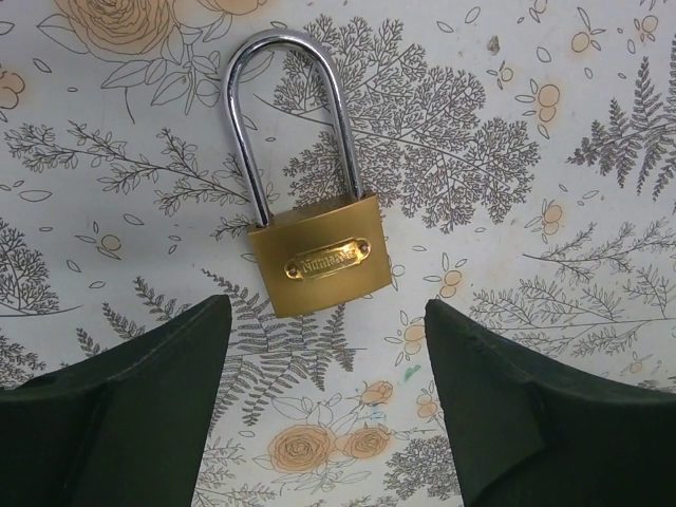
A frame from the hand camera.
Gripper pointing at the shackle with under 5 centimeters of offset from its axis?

No

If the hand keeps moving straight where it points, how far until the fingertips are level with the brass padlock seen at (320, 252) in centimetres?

3.3 centimeters

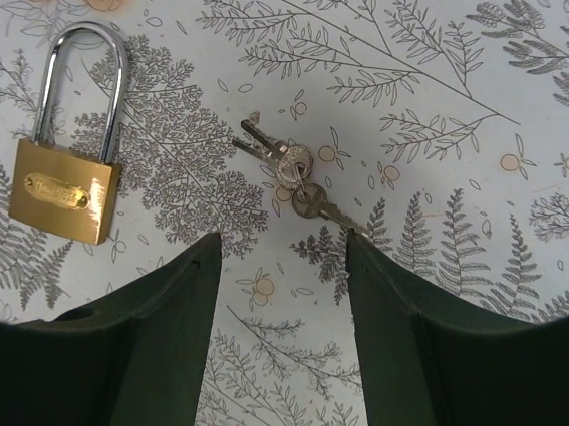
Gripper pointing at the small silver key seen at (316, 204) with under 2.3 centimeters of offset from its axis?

No

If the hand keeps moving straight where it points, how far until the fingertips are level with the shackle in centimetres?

10.6 centimeters

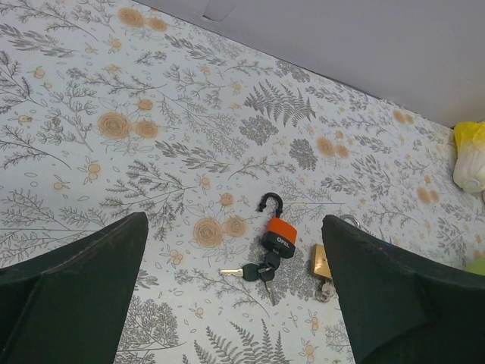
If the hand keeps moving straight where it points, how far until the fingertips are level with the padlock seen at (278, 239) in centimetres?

11.4 centimeters

